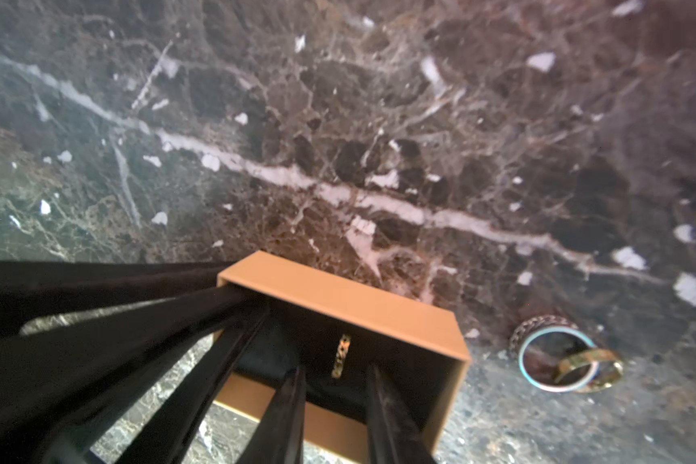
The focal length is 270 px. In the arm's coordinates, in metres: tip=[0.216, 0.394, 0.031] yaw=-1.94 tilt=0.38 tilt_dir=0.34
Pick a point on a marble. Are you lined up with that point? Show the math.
Marble: at (439, 137)
Going straight down, the gripper lands at: (339, 367)
Gap right in the image ≈ 0.030 m
Gap up in the image ≈ 0.077 m
Image right, in the arm's axes = (cos(yaw), sin(yaw)) = (cos(-1.94), sin(-1.94)) = (-0.361, -0.933)
Image up, in the arm's axes = (-sin(yaw), cos(yaw)) = (0.933, -0.361)
Move = gap right × image right + gap up × image up = 0.030 × (-0.361, -0.933) + 0.077 × (0.933, -0.361) = (0.061, -0.056) m
Target = tip + move = (0.216, 0.394) + (0.061, -0.056) = (0.277, 0.338) m
Distance to move = √(0.061² + (-0.056)²) = 0.083 m
Lined up (within 0.02 m)? 0.083 ≥ 0.02, so no
